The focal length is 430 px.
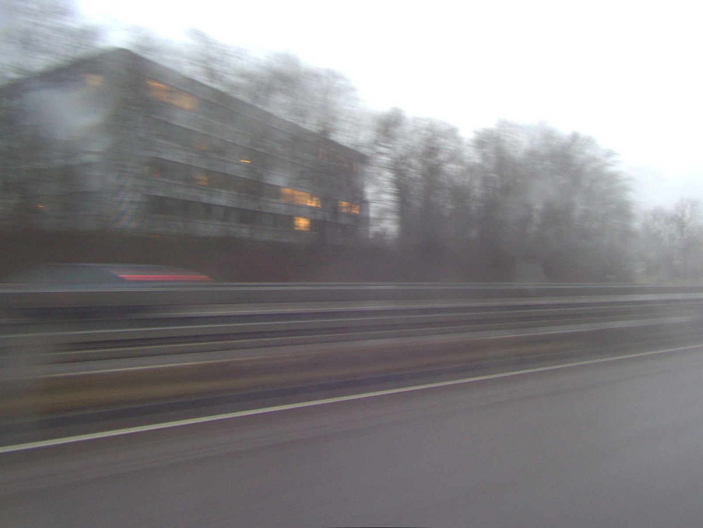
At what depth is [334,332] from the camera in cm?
614

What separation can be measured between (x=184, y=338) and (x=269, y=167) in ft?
68.0

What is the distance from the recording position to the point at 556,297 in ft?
29.4

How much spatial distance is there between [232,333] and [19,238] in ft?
61.4

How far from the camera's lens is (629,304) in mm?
9275

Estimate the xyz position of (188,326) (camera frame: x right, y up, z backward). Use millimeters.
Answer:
(-2117, -778, -5801)

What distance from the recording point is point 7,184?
939 inches

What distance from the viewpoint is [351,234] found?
3069cm

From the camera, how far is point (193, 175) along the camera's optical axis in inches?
981

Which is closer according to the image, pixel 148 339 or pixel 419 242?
pixel 148 339

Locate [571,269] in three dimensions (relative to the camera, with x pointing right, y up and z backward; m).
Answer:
(18.09, -0.48, -34.47)

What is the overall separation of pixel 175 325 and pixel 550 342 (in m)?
6.24

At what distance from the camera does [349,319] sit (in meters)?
6.23

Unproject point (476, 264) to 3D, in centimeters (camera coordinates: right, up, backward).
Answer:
(862, -4, -2921)

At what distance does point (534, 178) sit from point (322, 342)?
30218 millimetres

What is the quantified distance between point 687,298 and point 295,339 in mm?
11436

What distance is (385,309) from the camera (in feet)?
24.2

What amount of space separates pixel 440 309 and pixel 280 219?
871 inches

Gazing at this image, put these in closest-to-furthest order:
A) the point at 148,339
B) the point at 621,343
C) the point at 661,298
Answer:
the point at 148,339 < the point at 621,343 < the point at 661,298

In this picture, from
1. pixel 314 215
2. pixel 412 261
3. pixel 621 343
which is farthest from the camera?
pixel 412 261

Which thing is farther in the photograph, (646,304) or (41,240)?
(41,240)

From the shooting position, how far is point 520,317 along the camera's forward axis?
7796 millimetres

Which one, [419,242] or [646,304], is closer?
[646,304]
